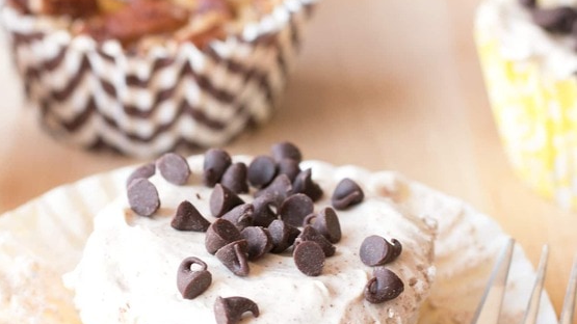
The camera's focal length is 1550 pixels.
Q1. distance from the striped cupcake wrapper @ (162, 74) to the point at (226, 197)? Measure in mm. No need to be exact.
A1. 72 millimetres

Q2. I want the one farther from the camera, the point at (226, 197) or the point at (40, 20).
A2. The point at (40, 20)

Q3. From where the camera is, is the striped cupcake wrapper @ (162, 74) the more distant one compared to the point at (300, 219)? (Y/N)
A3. Y

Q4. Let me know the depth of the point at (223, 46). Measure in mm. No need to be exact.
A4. 358 millimetres

